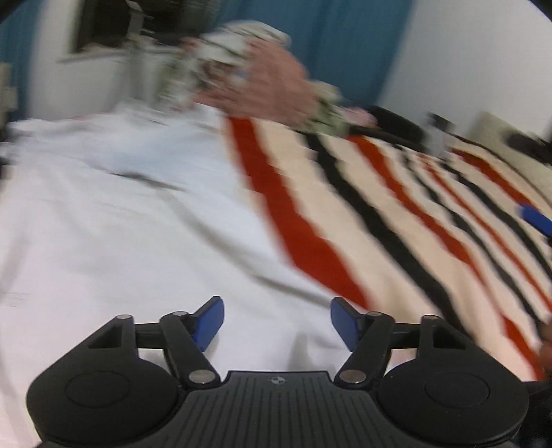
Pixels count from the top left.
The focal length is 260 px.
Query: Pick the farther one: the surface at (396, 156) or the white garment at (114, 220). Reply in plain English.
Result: The farther one is the surface at (396, 156).
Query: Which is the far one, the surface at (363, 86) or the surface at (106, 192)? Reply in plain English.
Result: Farther: the surface at (363, 86)
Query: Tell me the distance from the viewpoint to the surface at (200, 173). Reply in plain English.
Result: Approximately 36.1 centimetres.
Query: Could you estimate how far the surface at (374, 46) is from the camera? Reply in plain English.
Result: It's 149.5 centimetres away.
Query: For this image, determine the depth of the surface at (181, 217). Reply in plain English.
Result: About 28.3 centimetres from the camera.
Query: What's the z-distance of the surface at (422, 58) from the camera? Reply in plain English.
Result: Estimated at 135.2 centimetres.
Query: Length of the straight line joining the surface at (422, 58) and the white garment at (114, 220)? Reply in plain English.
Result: Roughly 217.3 centimetres.
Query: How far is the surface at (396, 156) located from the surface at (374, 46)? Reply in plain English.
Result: About 150.7 centimetres, straight-line.
